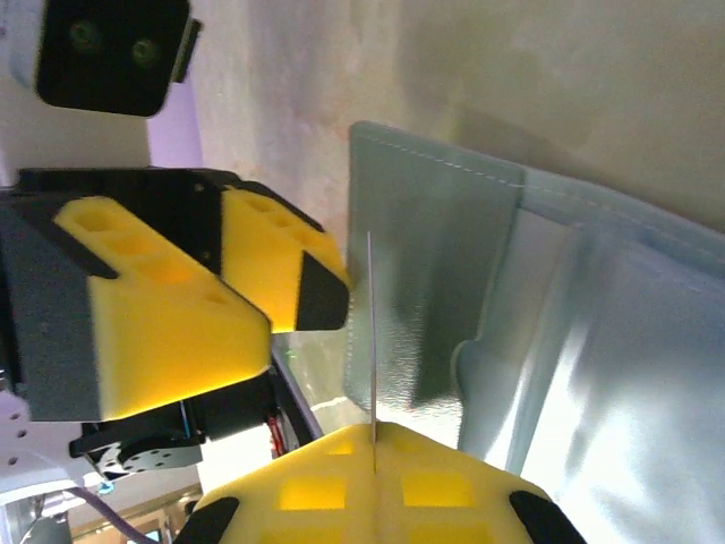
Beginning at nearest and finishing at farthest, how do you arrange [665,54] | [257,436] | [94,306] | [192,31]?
[665,54], [94,306], [192,31], [257,436]

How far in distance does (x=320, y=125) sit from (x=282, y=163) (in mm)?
67

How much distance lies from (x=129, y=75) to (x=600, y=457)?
164 mm

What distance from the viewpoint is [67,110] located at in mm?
130

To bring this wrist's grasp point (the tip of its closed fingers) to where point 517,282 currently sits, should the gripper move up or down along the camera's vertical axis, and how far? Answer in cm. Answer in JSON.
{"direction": "up", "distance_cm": 3.4}

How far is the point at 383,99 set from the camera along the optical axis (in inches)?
5.54

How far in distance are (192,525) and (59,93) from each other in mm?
126

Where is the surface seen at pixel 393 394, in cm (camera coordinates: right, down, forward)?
(1.0, 4.2, 15.3)

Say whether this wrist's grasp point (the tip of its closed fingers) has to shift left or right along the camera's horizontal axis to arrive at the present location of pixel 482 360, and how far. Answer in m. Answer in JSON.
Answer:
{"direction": "right", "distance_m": 0.029}

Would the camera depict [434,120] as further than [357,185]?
No

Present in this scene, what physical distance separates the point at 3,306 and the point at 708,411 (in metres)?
0.16

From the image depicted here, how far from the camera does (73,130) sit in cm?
13.4

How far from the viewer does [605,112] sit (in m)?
0.08

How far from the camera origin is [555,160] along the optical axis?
0.285 ft

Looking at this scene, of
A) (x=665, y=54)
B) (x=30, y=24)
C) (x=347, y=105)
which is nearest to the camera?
(x=665, y=54)

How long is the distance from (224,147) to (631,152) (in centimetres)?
39.9

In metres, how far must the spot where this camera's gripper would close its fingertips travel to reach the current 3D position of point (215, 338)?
0.04

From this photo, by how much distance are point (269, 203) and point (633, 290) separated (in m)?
0.12

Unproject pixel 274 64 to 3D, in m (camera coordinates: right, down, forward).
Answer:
(-0.048, -0.111, 0.232)

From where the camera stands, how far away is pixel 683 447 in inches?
2.90

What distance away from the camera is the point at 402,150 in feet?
0.43

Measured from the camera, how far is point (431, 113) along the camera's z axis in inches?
4.73

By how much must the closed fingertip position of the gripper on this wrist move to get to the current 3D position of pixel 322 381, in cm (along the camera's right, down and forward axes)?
(-2.8, 3.0, 17.5)

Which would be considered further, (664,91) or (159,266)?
(159,266)

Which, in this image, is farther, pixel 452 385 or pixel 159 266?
pixel 452 385

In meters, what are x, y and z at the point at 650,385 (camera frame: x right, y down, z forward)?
(0.051, 0.020, 0.077)

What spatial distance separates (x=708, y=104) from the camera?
62 mm
